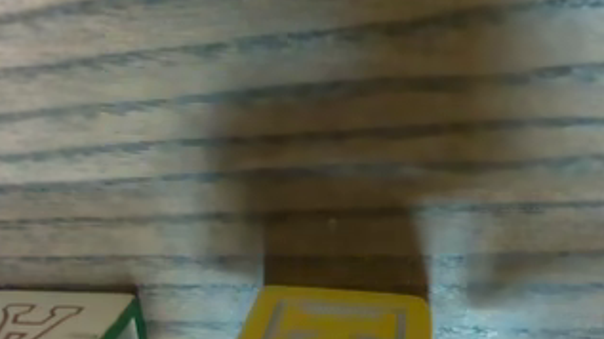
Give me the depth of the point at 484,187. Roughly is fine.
About 0.10 meters.
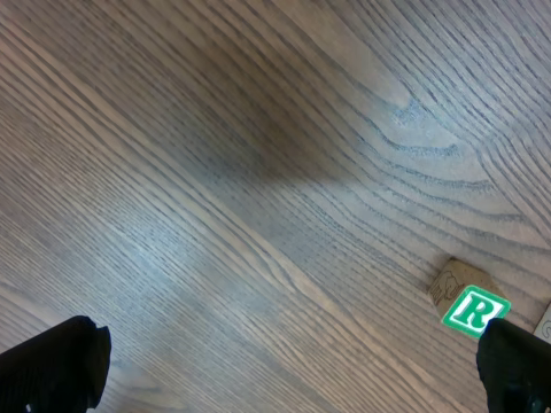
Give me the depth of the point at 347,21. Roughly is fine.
About 0.19 meters.
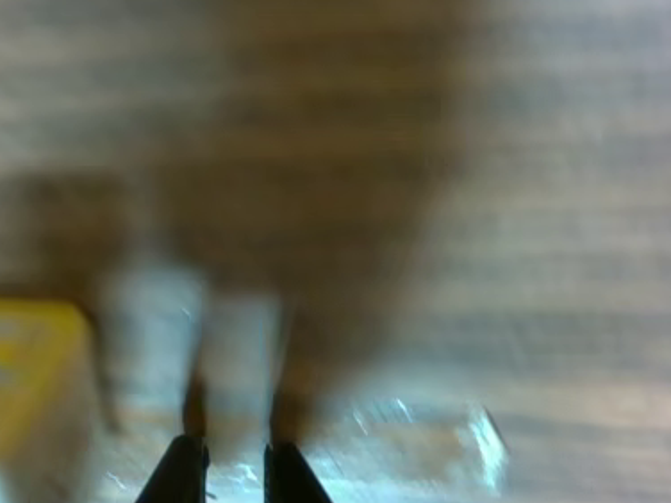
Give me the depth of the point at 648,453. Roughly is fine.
About 0.10 meters.
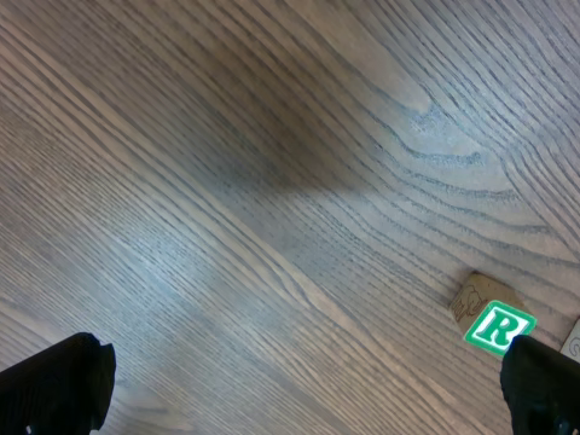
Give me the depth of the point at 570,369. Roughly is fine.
About 0.07 meters.
